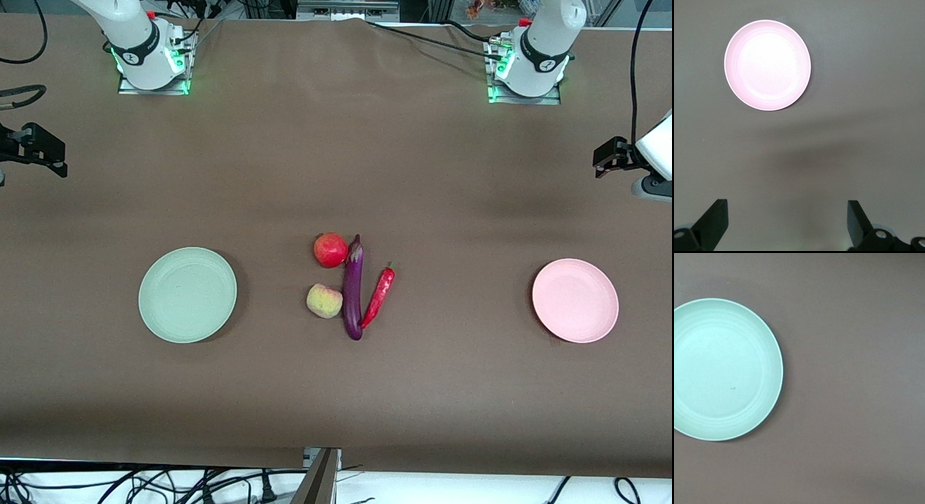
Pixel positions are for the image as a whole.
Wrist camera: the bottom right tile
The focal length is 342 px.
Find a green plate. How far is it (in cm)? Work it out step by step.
Position in the image: (713, 367)
Opposite edges: (713, 298), (713, 441)
Size in the image = 441 − 298 = 143 px
Real size ≈ 23.2 cm
Depth = focal length × real size ÷ size in the image = 342 × 23.2 ÷ 143 = 55.5 cm
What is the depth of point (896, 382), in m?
0.569
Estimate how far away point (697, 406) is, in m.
0.576
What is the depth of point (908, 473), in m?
0.589
